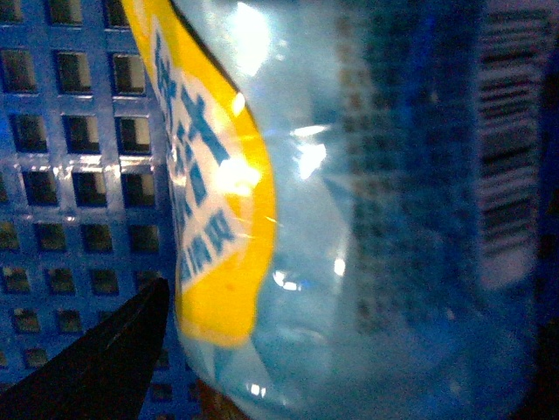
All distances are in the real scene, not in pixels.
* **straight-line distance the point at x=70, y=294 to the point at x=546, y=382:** 0.132 m
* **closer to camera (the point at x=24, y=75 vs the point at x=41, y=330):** The point at x=24, y=75
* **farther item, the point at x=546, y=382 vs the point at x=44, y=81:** The point at x=44, y=81
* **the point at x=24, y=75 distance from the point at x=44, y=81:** 0.006 m
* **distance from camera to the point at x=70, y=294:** 0.116 m
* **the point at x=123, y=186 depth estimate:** 0.105 m
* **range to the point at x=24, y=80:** 0.095 m
